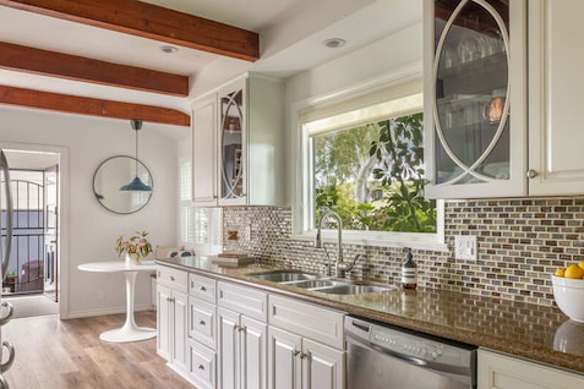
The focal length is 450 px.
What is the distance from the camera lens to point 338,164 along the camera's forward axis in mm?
3141

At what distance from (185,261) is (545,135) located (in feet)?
9.86

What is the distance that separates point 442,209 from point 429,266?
11.9 inches

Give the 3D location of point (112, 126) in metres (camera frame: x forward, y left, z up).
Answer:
(5.89, 2.34, 0.88)

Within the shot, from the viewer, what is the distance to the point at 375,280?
2.61m

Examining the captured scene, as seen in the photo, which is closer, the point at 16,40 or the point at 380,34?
the point at 380,34

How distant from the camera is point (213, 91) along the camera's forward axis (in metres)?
3.84

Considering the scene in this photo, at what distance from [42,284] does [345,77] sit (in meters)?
7.26

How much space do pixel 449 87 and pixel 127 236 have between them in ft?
16.7

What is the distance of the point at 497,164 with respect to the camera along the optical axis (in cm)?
170

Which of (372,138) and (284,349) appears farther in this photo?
(372,138)

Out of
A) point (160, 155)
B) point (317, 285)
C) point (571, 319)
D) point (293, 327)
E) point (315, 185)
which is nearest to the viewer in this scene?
point (571, 319)

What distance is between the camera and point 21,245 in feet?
25.4

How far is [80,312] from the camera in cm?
560

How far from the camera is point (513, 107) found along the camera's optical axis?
1.65 metres

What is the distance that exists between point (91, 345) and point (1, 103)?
2540mm

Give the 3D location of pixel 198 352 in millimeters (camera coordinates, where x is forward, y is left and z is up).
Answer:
(3208, 673, -1149)

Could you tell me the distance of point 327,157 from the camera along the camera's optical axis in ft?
10.6

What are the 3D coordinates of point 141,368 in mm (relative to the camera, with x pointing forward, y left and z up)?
(3717, 1263, -1466)

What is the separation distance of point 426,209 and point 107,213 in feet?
15.1

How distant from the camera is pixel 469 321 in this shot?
158cm

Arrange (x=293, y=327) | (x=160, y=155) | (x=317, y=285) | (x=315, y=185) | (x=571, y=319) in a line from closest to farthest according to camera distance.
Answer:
1. (x=571, y=319)
2. (x=293, y=327)
3. (x=317, y=285)
4. (x=315, y=185)
5. (x=160, y=155)

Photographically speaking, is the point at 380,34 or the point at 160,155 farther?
the point at 160,155
